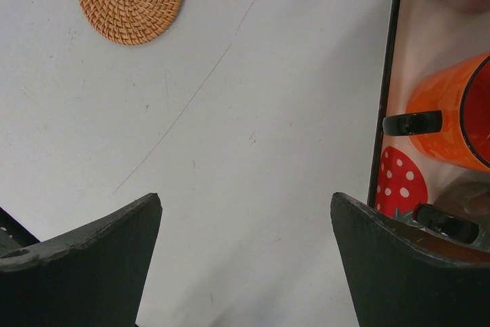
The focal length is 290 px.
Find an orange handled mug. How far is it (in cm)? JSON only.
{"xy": [477, 95], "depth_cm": 25.3}
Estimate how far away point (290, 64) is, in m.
0.270
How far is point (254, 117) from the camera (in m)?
0.278
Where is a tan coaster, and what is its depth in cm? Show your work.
Position in the image: (130, 20)
Edges: (90, 22), (172, 22)
Span in the image = 172 - 90 = 82 px
Actual span ≈ 8.1 cm
Distance from the camera = focal length · actual span / span in the image = 290 · 8.1 / 82 = 28.6 cm
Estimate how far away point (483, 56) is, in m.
0.183
